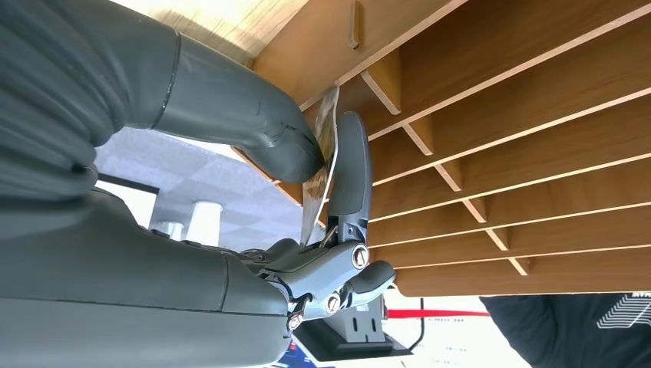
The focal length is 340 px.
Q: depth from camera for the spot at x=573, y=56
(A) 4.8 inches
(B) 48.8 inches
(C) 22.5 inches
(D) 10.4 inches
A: (A)
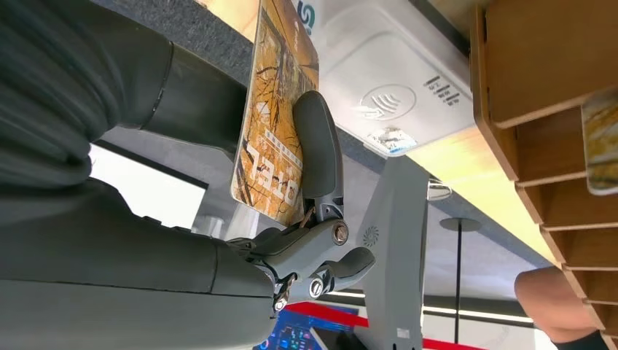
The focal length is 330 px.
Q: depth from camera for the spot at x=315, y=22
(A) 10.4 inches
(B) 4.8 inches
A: (B)
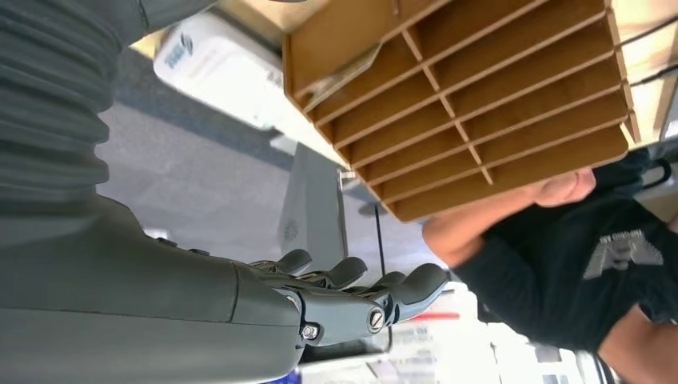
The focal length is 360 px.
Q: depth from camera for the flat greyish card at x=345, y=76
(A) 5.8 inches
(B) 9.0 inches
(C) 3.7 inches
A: (B)
